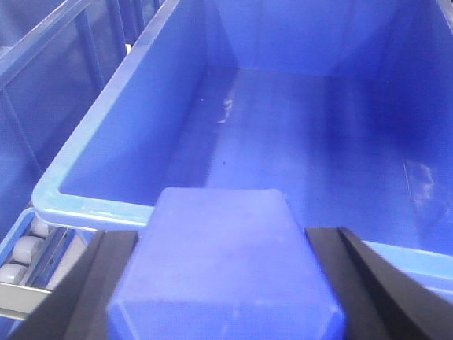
the white rollers @ [20, 248] - width:
0.026 m
proximity winner the blue bin @ [88, 202] vs the white rollers @ [20, 248]:
The blue bin
